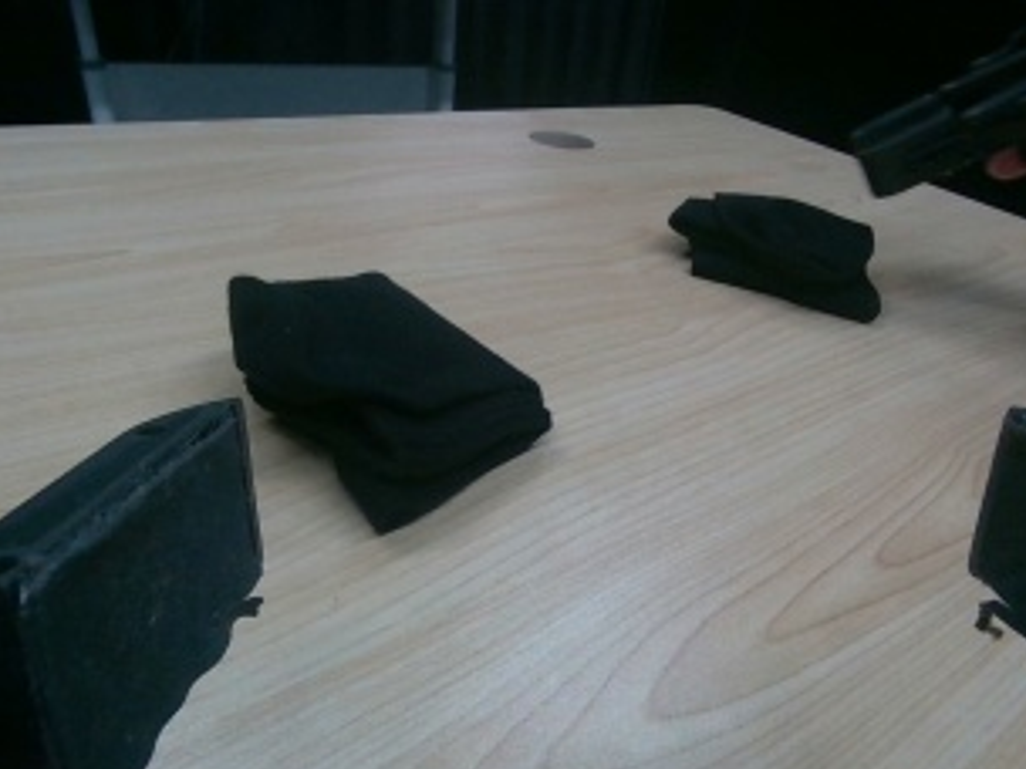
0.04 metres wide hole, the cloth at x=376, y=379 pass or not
nope
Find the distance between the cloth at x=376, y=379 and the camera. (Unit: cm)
19.8
